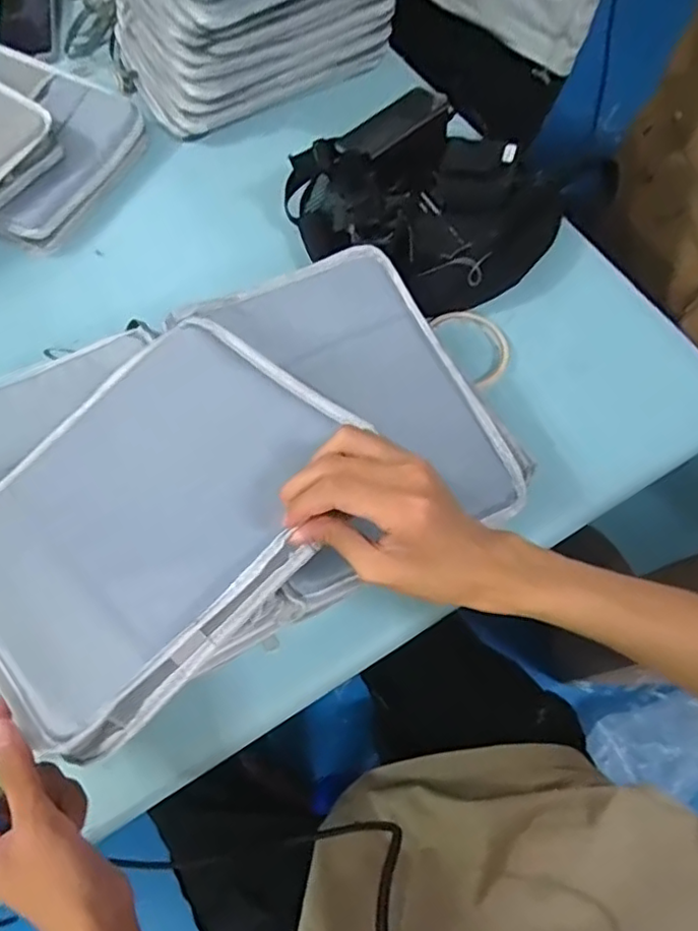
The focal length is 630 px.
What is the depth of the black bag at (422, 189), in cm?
68.0
